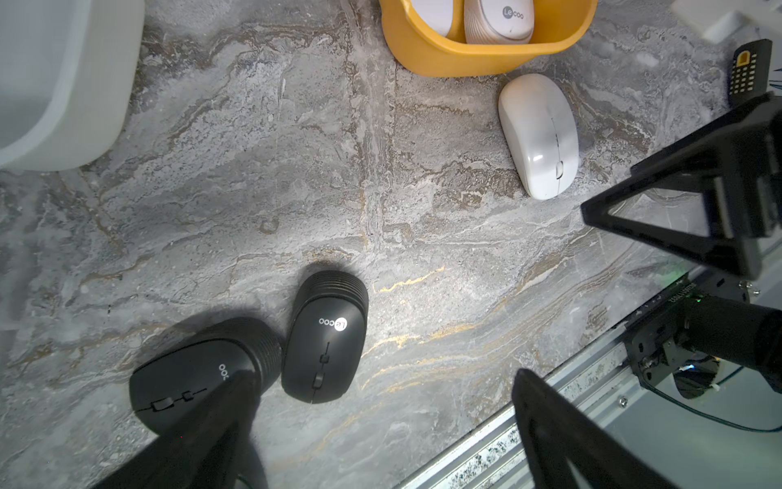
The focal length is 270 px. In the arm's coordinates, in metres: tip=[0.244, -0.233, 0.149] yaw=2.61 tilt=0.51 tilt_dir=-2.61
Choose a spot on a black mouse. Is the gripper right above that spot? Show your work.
Black mouse: at (324, 349)
Where the gripper would land: (347, 305)
Error right in the image: about -0.017 m
Error up in the image: about -0.030 m
Image right, in the arm's axes = (cos(yaw), sin(yaw)) = (cos(2.61), sin(2.61)) = (-0.862, 0.507)
Image up, in the arm's axes = (-sin(yaw), cos(yaw)) = (-0.507, -0.862)
Move = error right * image right + error up * image up = -0.017 * (-0.862, 0.507) + (-0.030) * (-0.507, -0.862) = (0.030, 0.017) m
Target = tip + move = (0.244, -0.233) + (0.030, 0.017) = (0.274, -0.216) m
Distance to move = sqrt(0.030^2 + 0.017^2) = 0.034 m
Lined up (within 0.02 m)? 0.034 >= 0.02, so no
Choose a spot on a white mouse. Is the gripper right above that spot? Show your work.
White mouse: at (536, 114)
Where the gripper would land: (347, 305)
Error right in the image: about 0.164 m
Error up in the image: about 0.144 m
Image right, in the arm's axes = (cos(yaw), sin(yaw)) = (cos(2.61), sin(2.61)) = (-0.862, 0.507)
Image up, in the arm's axes = (-sin(yaw), cos(yaw)) = (-0.507, -0.862)
Move = error right * image right + error up * image up = 0.164 * (-0.862, 0.507) + 0.144 * (-0.507, -0.862) = (-0.214, -0.041) m
Target = tip + move = (0.244, -0.233) + (-0.214, -0.041) = (0.030, -0.274) m
Distance to move = sqrt((-0.214)^2 + (-0.041)^2) = 0.218 m
Lined up (within 0.02 m)? 0.218 >= 0.02, so no
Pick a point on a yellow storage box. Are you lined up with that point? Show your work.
Yellow storage box: at (430, 55)
Where the gripper would land: (347, 305)
Error right in the image: about 0.056 m
Error up in the image: about 0.167 m
Image right, in the arm's axes = (cos(yaw), sin(yaw)) = (cos(2.61), sin(2.61)) = (-0.862, 0.507)
Image up, in the arm's axes = (-sin(yaw), cos(yaw)) = (-0.507, -0.862)
Move = error right * image right + error up * image up = 0.056 * (-0.862, 0.507) + 0.167 * (-0.507, -0.862) = (-0.133, -0.116) m
Target = tip + move = (0.244, -0.233) + (-0.133, -0.116) = (0.111, -0.349) m
Distance to move = sqrt((-0.133)^2 + (-0.116)^2) = 0.176 m
Lined up (within 0.02 m)? 0.176 >= 0.02, so no
